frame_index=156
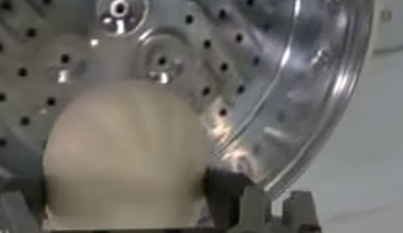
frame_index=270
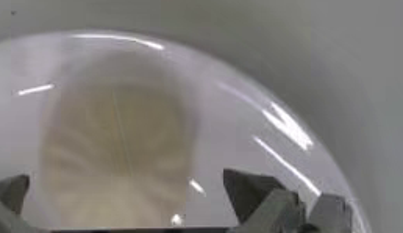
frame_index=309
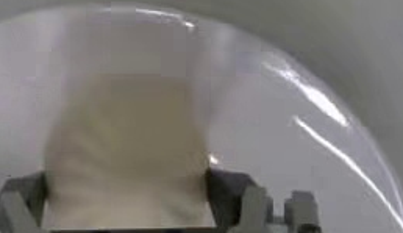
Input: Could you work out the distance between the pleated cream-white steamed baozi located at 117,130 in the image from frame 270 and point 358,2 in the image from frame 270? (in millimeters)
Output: About 172 mm, straight-line.
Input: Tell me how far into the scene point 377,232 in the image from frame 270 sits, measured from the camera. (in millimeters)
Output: 334 mm from the camera.
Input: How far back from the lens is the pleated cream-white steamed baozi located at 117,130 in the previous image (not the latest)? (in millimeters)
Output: About 279 mm from the camera.
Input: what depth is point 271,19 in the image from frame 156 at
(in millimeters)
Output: Depth: 415 mm.
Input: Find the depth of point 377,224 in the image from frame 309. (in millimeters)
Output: Maybe 285 mm.
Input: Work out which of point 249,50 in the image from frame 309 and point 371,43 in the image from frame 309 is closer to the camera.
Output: Point 249,50 in the image from frame 309 is closest.
